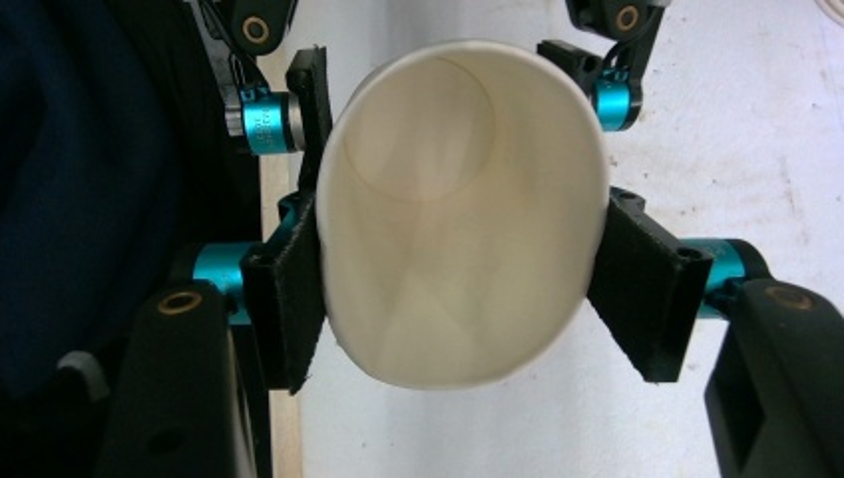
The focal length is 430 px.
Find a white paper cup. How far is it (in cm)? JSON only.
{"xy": [464, 188], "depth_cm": 15.3}
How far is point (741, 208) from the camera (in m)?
0.225
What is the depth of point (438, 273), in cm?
13.0
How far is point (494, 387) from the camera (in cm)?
20.5
